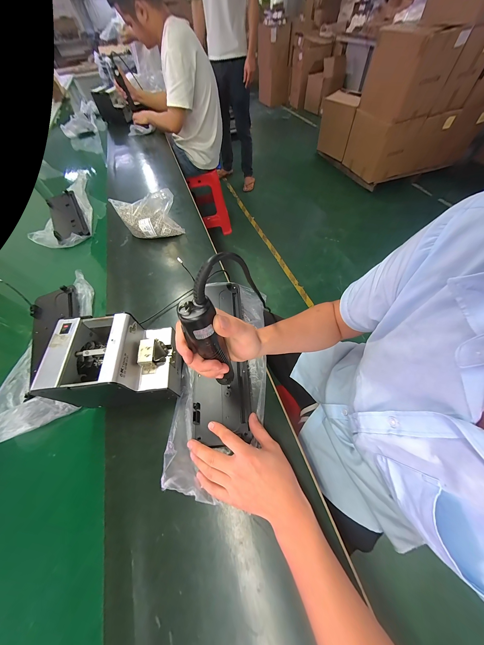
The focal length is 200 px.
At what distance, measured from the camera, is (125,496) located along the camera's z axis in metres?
0.34

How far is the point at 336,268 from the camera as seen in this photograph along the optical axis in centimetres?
148.3

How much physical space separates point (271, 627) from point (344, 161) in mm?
2875

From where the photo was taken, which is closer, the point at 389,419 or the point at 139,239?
the point at 389,419

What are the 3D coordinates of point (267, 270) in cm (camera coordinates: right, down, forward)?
(18.7, -37.7, 149.0)

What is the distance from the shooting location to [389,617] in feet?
2.23

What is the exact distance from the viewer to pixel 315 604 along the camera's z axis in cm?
24.6

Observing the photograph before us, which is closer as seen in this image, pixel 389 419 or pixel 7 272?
pixel 389 419

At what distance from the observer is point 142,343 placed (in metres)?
0.38

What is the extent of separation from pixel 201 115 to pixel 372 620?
1809 millimetres

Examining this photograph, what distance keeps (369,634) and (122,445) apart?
411 millimetres

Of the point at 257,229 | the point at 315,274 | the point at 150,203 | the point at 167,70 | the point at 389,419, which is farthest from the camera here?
the point at 257,229

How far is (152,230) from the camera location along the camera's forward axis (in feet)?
2.17

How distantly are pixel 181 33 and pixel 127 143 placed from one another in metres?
0.70

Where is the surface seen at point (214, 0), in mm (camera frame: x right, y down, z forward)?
(-173, -1988, 1264)

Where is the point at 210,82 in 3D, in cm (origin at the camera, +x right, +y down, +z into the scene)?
(-16.7, -126.2, 107.8)

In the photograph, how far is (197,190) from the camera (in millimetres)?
1617

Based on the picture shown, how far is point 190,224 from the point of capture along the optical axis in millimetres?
709

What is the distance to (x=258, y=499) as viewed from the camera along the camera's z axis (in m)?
0.29

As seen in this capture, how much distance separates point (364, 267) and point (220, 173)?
1747 mm

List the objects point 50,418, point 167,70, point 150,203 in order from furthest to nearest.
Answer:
point 167,70 → point 150,203 → point 50,418

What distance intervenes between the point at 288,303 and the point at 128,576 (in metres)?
1.24

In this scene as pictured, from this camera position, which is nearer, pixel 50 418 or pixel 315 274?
pixel 50 418
